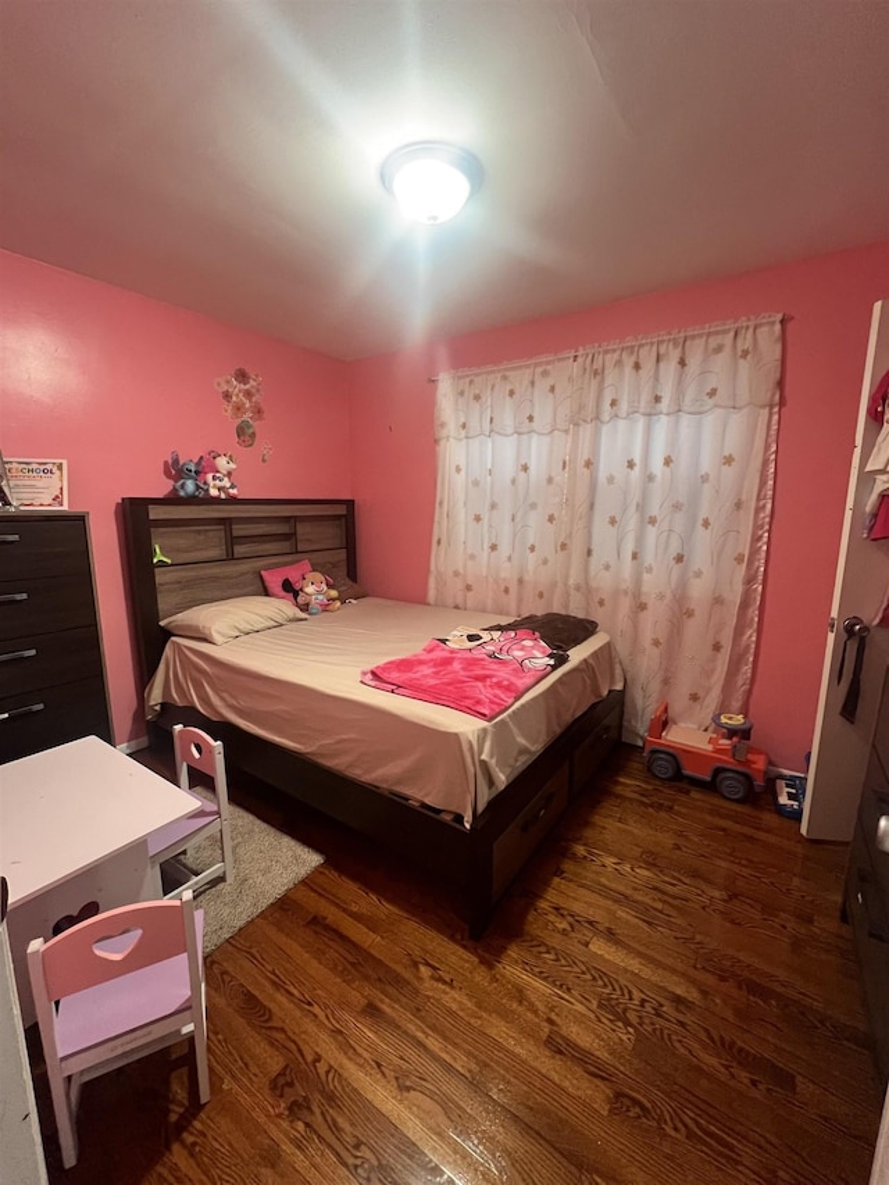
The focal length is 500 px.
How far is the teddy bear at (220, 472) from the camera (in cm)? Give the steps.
Edge pixels: (217, 451), (217, 498)
Real size ≈ 29.2 cm
Size in pixels = 498 - 451 = 47 px
Distance = focal length · real size / size in pixels = 500 · 29.2 / 47 = 310.6 cm
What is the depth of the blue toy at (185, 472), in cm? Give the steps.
Edge pixels: (176, 453), (176, 496)
Real size ≈ 25.3 cm
Size in pixels = 496 - 453 = 43 px
Distance = focal length · real size / size in pixels = 500 · 25.3 / 43 = 294.2 cm
